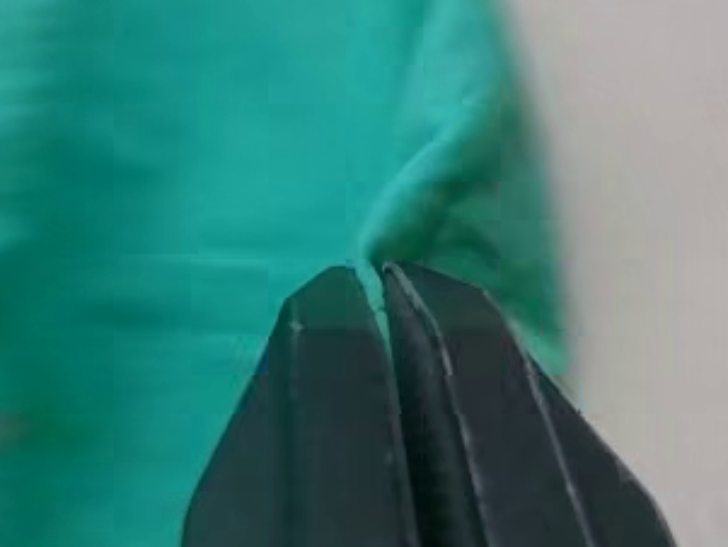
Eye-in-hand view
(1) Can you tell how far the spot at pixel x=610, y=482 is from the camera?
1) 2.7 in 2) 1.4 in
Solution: 1
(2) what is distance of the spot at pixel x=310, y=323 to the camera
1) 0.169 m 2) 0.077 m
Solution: 2
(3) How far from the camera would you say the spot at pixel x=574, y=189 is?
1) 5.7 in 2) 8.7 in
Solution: 1
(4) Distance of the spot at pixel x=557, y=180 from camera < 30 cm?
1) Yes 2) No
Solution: 1
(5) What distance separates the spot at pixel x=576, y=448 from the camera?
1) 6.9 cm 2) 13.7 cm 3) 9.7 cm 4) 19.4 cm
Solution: 1
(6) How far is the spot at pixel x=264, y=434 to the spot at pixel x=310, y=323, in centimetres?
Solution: 1.1 cm
